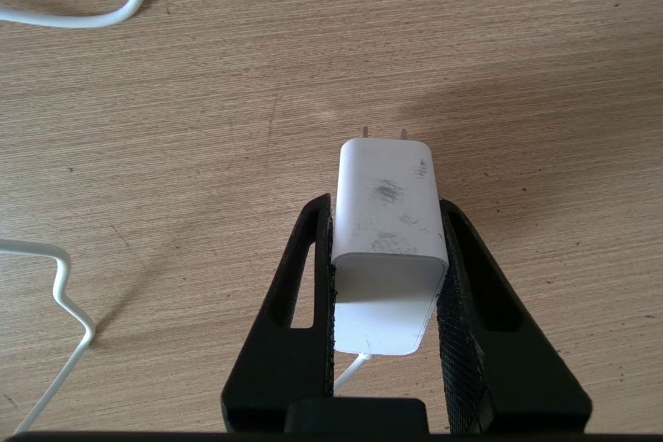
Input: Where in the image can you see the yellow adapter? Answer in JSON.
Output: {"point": null}
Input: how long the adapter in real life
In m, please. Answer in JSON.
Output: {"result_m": 0.072}
